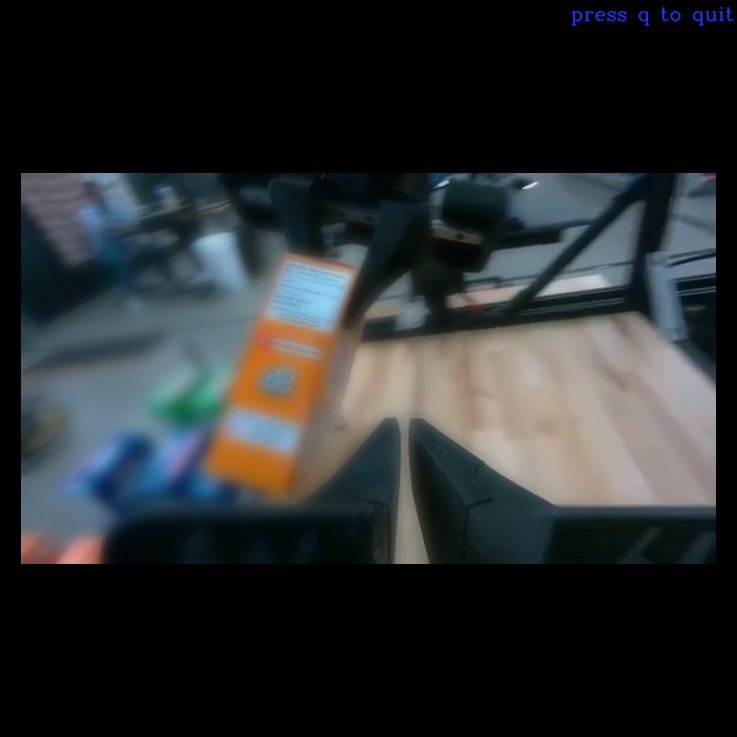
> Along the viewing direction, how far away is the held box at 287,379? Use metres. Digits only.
0.17
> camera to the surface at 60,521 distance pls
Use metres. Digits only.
1.70
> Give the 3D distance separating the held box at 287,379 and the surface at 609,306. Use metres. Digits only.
0.69
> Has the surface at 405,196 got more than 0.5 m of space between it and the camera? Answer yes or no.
No
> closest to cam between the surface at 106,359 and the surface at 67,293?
surface at 106,359
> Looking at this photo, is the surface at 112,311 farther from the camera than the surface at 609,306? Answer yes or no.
Yes
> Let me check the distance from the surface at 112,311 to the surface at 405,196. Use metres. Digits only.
5.40
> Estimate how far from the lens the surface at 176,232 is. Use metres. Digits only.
4.05
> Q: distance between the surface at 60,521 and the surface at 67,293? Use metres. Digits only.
4.09
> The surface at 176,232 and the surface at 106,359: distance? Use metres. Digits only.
1.73
